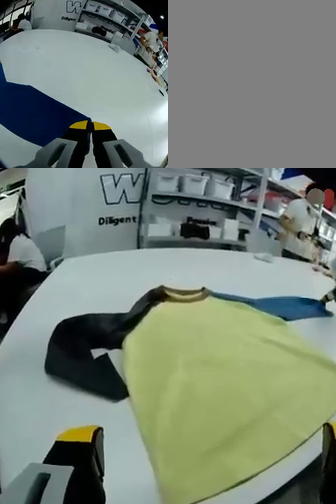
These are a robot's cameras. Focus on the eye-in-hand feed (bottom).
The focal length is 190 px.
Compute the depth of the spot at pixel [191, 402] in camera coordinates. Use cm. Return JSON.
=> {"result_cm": 22.6}
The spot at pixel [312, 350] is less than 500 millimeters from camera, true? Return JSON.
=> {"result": true}
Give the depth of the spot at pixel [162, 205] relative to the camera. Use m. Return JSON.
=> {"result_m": 2.293}
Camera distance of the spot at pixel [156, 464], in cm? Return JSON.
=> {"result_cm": 16.4}
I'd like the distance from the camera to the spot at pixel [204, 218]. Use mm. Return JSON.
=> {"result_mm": 2556}
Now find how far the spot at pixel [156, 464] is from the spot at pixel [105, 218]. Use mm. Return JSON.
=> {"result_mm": 2772}
